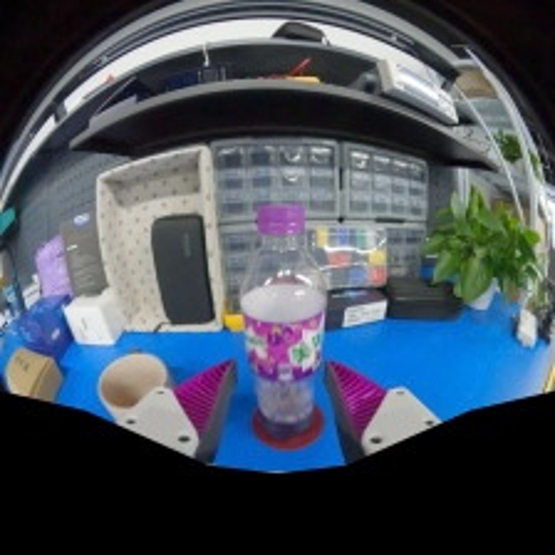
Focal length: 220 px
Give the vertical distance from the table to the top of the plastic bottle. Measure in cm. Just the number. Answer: 23.8
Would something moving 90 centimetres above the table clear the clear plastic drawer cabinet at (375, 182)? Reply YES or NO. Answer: YES.
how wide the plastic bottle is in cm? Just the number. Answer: 5.1
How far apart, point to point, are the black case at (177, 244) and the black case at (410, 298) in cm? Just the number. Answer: 45.9
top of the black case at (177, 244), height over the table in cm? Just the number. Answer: 21.7
